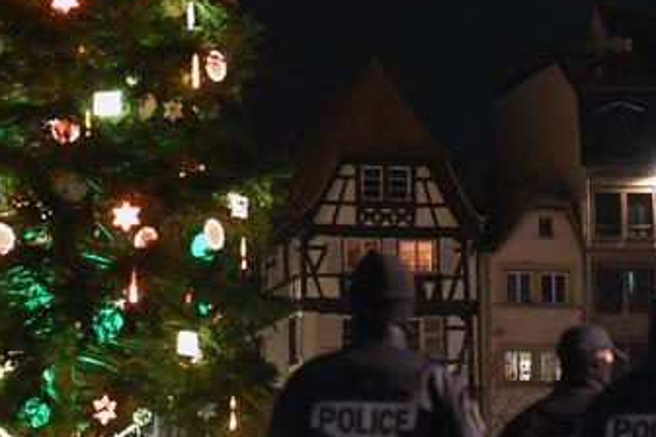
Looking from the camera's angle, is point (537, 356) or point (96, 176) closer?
point (96, 176)

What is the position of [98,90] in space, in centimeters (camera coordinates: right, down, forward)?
(-304, -170, 3359)

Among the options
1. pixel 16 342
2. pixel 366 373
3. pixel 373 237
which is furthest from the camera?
pixel 373 237

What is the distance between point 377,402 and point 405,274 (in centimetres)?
63

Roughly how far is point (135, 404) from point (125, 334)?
1.57 meters

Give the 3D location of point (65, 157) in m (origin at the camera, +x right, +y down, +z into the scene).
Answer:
(-3.43, -0.81, 33.16)

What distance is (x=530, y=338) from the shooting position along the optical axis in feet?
259

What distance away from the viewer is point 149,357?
3391cm

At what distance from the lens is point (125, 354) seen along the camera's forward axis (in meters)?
33.8

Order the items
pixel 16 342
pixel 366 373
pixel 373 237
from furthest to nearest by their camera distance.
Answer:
pixel 373 237 > pixel 16 342 > pixel 366 373

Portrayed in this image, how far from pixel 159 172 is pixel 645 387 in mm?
23832

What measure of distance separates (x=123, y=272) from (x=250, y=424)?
3.41 meters

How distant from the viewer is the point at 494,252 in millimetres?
79224

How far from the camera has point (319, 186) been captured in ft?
259

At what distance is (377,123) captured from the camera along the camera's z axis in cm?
7916

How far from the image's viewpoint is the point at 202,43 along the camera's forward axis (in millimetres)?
34404

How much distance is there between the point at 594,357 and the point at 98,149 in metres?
20.8

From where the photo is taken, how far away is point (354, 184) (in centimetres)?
7792

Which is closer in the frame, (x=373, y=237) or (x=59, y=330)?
(x=59, y=330)

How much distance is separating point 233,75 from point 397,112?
146ft

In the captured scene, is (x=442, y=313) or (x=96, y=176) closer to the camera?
(x=96, y=176)

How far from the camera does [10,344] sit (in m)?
32.7

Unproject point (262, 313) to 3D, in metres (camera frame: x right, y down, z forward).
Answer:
(-0.90, 1.31, 34.81)
